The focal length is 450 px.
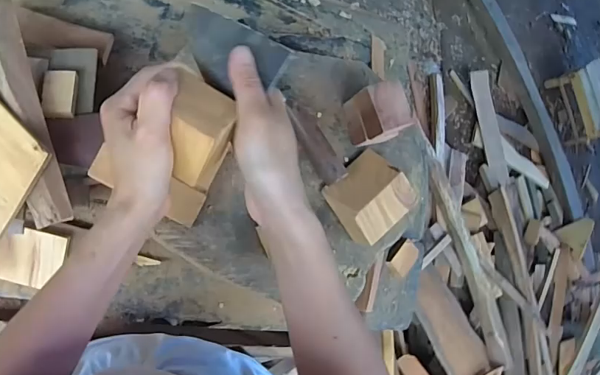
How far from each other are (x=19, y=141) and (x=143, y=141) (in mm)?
281

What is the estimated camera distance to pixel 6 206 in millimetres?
466

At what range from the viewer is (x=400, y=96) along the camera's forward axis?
580 mm

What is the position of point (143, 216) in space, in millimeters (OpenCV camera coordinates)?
(-112, 21, 312)

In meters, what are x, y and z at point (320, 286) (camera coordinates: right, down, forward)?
(0.017, 0.073, 0.336)

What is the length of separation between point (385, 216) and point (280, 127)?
1.006 ft

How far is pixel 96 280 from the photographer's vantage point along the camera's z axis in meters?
0.299

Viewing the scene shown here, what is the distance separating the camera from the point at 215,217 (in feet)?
1.834

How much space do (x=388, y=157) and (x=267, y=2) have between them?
392 mm

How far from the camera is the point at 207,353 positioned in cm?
44.4

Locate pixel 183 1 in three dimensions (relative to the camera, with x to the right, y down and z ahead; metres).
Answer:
(-0.198, -0.344, 0.766)

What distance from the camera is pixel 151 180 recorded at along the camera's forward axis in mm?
305

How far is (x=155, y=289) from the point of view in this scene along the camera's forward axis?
0.713 m

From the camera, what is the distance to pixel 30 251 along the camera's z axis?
604 mm

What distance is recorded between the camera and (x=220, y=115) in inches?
12.34
